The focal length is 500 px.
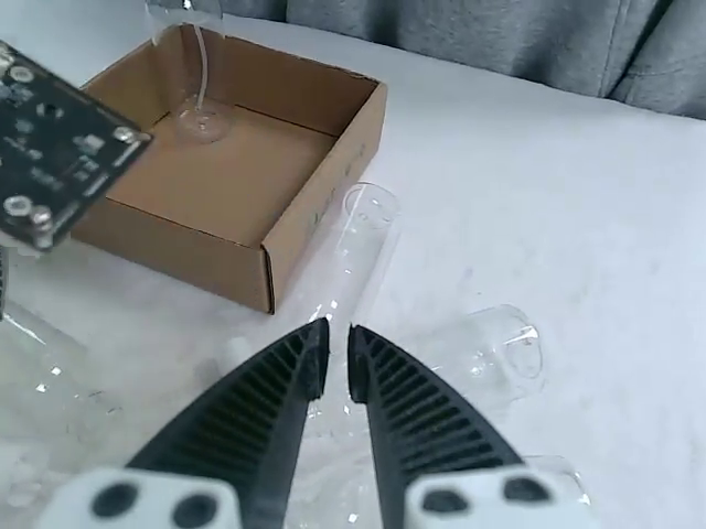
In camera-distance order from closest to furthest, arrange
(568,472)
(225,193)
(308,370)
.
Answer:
(308,370), (568,472), (225,193)

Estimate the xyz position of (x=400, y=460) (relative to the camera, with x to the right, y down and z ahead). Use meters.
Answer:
(0.007, 0.035, 0.088)

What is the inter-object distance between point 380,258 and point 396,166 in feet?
0.279

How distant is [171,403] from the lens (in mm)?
224

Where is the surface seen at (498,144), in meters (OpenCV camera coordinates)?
(0.098, -0.087, 0.362)

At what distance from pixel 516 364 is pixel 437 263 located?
7.2 cm

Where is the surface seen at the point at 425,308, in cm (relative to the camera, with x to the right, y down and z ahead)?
(3.3, 2.3, 26.6)

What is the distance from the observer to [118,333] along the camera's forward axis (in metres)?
0.245

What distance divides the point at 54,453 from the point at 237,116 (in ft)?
0.784

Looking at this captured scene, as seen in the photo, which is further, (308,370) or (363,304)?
(363,304)

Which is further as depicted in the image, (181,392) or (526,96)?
(526,96)

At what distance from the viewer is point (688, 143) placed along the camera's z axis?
37.9 cm

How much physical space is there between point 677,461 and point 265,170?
272 millimetres

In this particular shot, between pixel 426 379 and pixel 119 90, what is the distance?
281mm

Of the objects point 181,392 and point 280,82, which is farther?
point 280,82

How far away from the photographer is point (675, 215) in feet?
1.073

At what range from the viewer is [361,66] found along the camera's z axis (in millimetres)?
414

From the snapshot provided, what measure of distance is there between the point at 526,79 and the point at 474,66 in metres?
0.046

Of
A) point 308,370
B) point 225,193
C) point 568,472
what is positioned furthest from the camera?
point 225,193

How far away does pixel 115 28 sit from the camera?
0.423 m

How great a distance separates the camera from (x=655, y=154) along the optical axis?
36.8 centimetres

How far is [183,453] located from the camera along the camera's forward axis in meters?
0.086

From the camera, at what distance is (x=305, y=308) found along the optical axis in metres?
0.260
